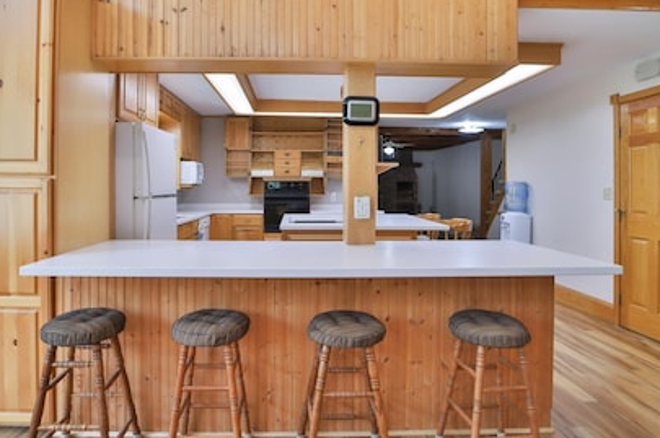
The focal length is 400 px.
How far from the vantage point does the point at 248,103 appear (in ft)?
15.9

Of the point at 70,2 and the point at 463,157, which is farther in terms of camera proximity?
the point at 463,157

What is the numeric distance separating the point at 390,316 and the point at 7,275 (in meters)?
2.00

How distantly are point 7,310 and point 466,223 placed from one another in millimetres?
5971

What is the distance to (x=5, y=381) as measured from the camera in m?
2.04

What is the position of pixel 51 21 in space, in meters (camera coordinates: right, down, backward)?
(-1.43, -1.01, -1.86)

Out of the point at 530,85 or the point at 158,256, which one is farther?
the point at 530,85

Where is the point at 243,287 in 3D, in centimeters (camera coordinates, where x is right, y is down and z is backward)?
(-47, 35, -214)

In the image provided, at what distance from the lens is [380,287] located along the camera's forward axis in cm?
220

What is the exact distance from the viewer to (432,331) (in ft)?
7.44

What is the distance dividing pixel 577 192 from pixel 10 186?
5.04 meters

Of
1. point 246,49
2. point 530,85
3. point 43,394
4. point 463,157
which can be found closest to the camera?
point 43,394

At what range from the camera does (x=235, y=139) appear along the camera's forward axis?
5.94 meters

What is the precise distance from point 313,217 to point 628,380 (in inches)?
117

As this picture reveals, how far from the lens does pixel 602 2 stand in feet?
8.61

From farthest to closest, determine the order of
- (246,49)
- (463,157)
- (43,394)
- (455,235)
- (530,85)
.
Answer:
(463,157), (455,235), (530,85), (246,49), (43,394)

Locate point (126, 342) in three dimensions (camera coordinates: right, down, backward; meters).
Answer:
(-1.10, 0.65, -2.13)

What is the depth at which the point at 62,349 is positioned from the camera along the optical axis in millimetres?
2079

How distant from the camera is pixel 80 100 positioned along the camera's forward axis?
6.95 feet

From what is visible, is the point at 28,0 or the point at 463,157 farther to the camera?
the point at 463,157

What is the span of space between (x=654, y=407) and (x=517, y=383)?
0.99 metres

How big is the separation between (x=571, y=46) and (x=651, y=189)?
1.46 metres

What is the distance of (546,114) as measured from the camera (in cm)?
500
